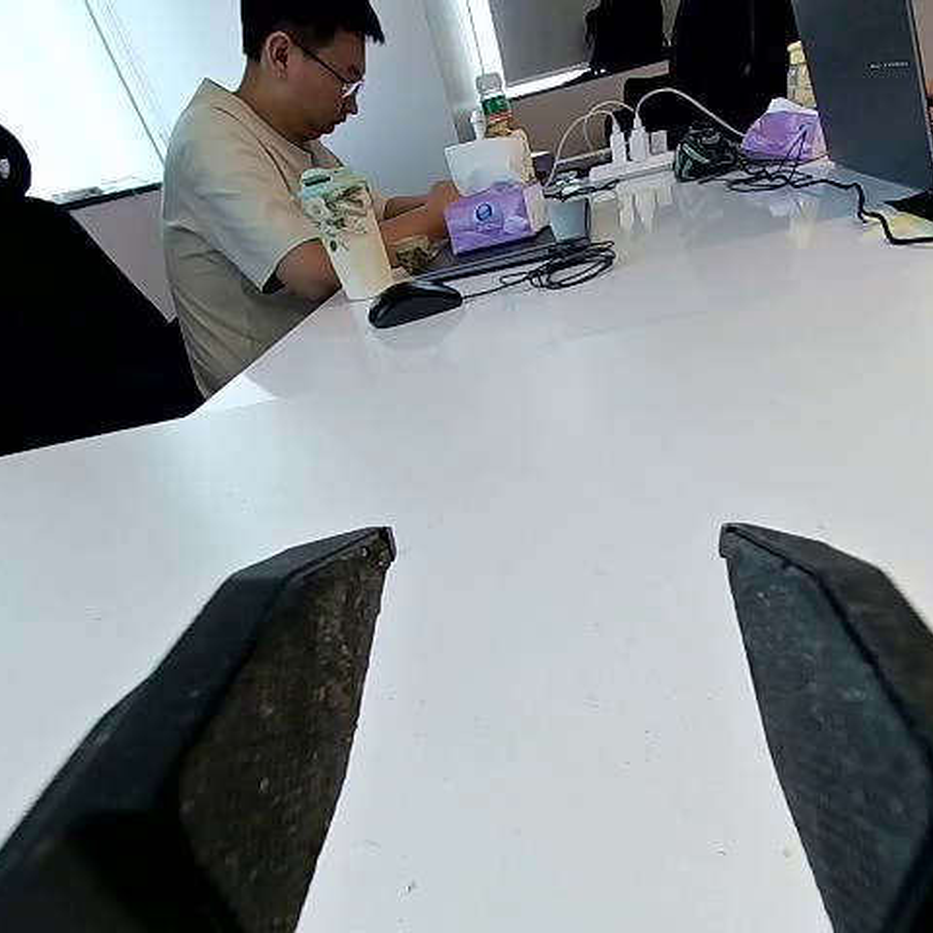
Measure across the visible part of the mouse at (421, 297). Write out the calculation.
Real span ≈ 9.9 cm
Edge pixels: (370, 312), (454, 289)
Span in pixels = √((454 − 370)² + (312 − 289)²) = 87 px
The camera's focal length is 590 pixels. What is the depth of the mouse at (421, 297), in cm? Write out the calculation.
Depth = focal length × real span / span in pixels = 590 × 9.9 / 87 = 67.1 cm
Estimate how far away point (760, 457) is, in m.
0.292
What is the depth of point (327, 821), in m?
0.076
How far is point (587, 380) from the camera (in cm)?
41.8
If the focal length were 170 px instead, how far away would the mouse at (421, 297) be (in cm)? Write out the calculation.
Depth = focal length × real span / span in pixels = 170 × 9.9 / 87 = 19.3 cm
